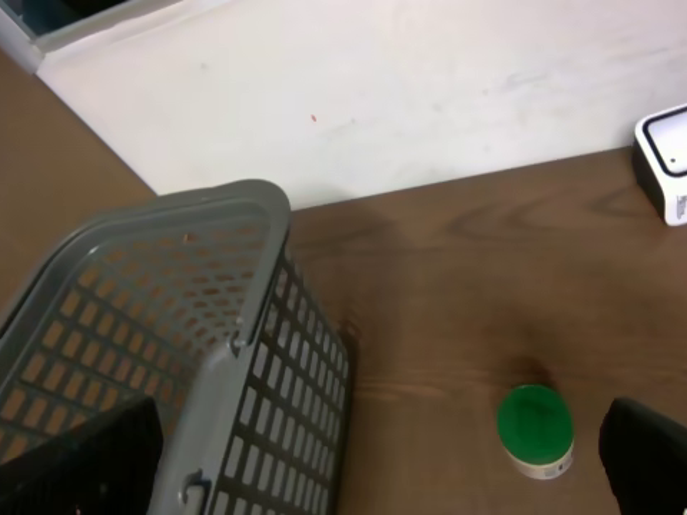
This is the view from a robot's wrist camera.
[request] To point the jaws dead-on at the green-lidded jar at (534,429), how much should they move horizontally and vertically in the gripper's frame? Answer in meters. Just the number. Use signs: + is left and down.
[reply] (-0.140, 0.244)
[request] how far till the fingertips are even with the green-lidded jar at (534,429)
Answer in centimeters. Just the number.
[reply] 23.0
